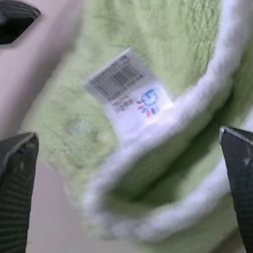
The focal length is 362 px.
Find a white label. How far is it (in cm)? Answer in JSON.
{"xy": [128, 90], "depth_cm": 18.1}
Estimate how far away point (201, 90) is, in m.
0.127
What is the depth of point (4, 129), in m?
0.345
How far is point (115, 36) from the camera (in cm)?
19.3
